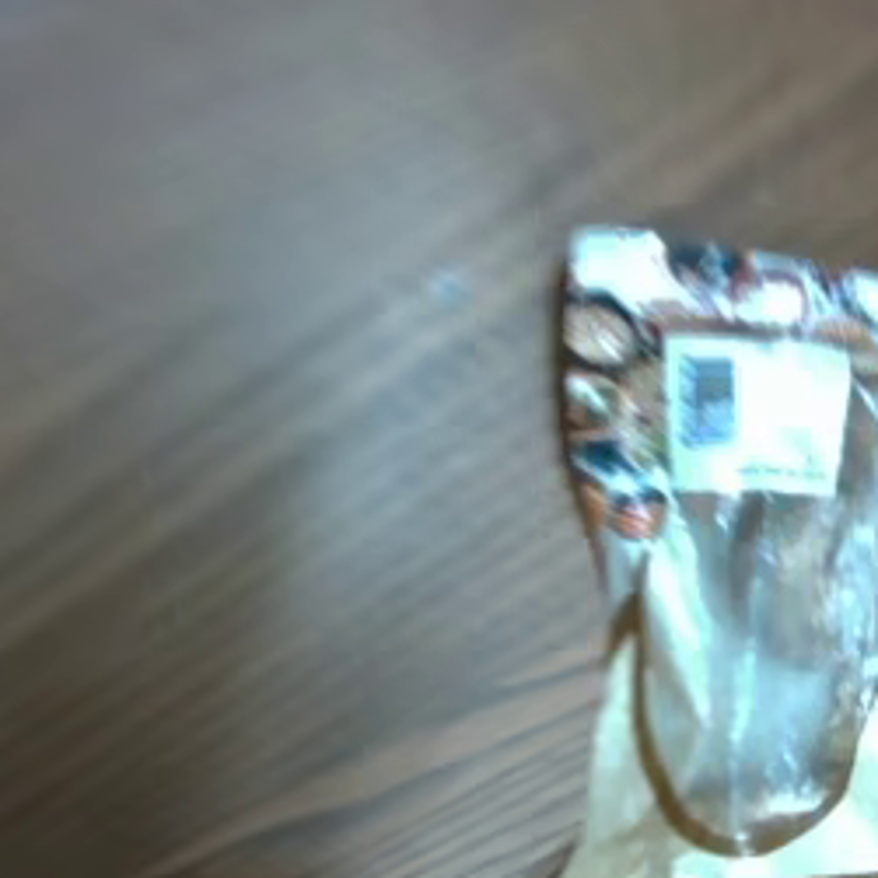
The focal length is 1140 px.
To drag the packet at pixel [823, 421] away from the centre of the photo, which way should it be pulled, right or left? Return JSON.

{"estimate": "right"}

Because of the packet at pixel [823, 421], which side of the frame is the safe lane, left or right? Return JSON.

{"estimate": "left"}

